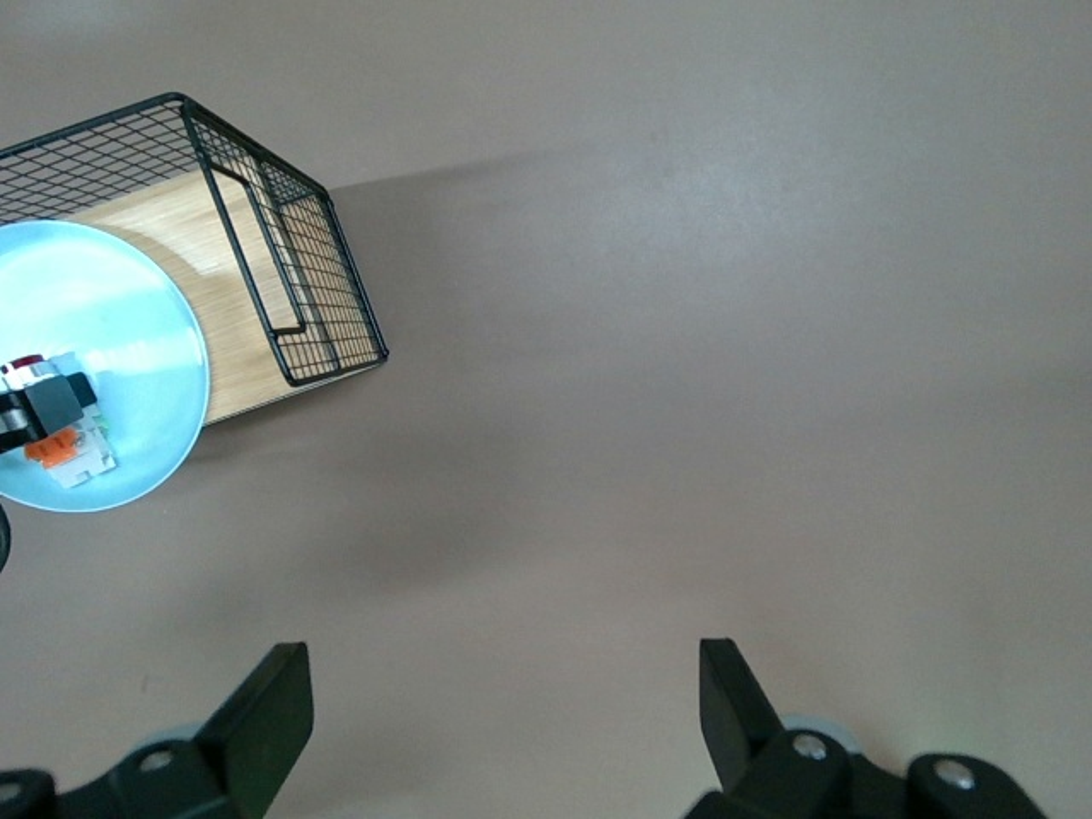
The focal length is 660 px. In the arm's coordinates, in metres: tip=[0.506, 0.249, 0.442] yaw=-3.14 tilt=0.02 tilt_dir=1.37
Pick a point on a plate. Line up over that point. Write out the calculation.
Plate: pixel (86, 299)
Spot straight below the gripper: (536, 409)
Error right in the image ≈ -0.287 m
Error up in the image ≈ 0.097 m
Image right, in the arm's axes = (cos(yaw), sin(yaw)) = (cos(-3.14), sin(-3.14)) = (-1.000, -0.002)
Image up, in the arm's axes = (-sin(yaw), cos(yaw)) = (0.002, -1.000)
Move = error right × image right + error up × image up = -0.287 × (-1.000, -0.002) + 0.097 × (0.002, -1.000) = (0.287, -0.096) m
Target = tip + move = (0.506, 0.249) + (0.287, -0.096) = (0.793, 0.153) m
Distance to move = √(0.287² + (-0.096)²) = 0.303 m
Lined up to begin with (within 0.02 m)? 0.303 ≥ 0.02, so no
